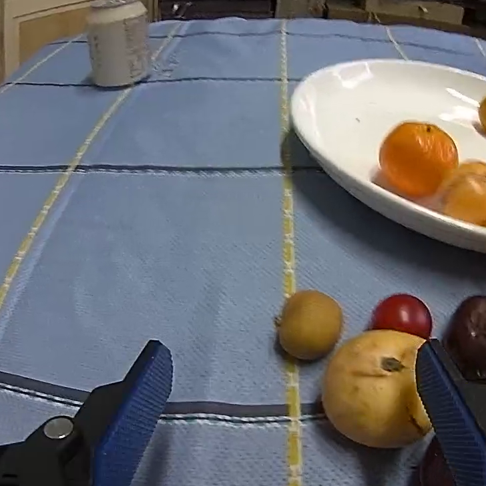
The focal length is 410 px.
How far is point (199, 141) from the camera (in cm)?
29.5
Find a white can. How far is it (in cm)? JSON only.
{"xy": [117, 27], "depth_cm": 32.6}
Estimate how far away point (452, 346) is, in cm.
16.5
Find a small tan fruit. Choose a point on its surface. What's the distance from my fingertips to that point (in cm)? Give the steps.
Where the fingertips would meet: at (294, 345), depth ≈ 13.1 cm
Small tan fruit: at (310, 322), depth ≈ 16.1 cm
Ahead = object depth - fingertip depth = 16.1 - 13.1 = 3.0 cm
Right of the fingertips ≈ 0.6 cm
Down from the fingertips ≈ -0.2 cm
Total distance = √(ahead² + right² + down²) = √(3.0² + 0.6² + (-0.2)²) = 3.1 cm
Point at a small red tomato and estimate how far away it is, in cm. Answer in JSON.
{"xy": [402, 313], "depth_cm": 16.4}
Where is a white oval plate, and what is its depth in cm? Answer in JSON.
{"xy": [346, 108], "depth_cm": 32.0}
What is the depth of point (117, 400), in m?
0.08
